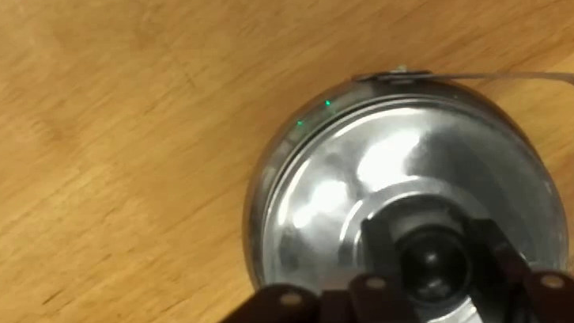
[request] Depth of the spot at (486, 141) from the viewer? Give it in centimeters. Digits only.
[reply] 17.2
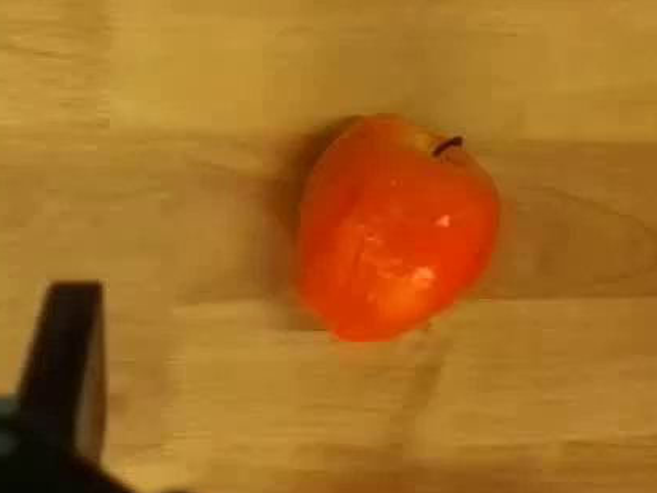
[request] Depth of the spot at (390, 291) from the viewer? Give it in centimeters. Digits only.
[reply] 43.4
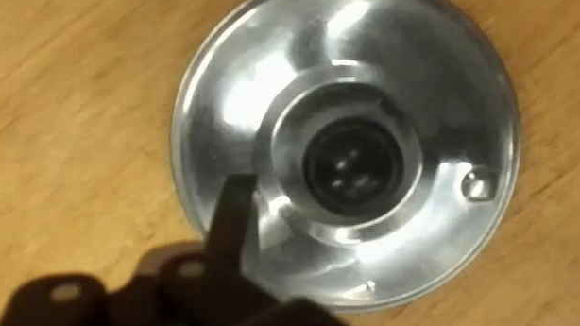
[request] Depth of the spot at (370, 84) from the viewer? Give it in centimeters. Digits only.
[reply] 18.1
